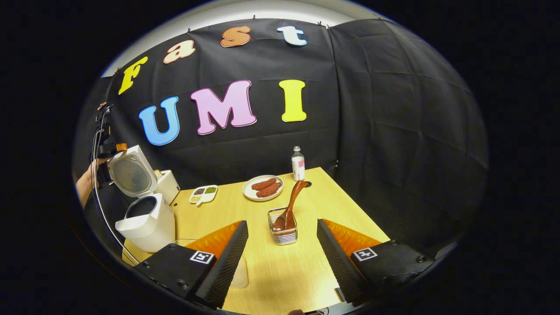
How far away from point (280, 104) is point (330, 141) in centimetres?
45.2

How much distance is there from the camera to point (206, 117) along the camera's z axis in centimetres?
67.8

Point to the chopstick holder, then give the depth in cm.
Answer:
[285,238], 33.8 cm

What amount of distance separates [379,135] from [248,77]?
86.0 centimetres

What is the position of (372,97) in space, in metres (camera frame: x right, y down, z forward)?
(0.555, -0.437, 0.630)

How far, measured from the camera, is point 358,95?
710mm

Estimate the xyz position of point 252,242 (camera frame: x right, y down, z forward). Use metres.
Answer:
(-0.090, 0.292, 0.369)

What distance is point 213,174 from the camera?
0.818 meters

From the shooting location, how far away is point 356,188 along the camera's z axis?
894 mm

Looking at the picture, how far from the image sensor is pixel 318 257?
0.286 meters

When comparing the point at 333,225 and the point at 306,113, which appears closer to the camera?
the point at 333,225

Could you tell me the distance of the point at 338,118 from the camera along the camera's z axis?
2.923 ft

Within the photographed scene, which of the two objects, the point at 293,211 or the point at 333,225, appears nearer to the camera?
the point at 333,225

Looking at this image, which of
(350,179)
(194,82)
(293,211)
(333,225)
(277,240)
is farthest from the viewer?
(350,179)

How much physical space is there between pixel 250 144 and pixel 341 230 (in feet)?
2.498

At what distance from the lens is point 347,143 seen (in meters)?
0.893

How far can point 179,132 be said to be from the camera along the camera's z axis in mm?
662

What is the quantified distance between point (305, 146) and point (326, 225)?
0.808m
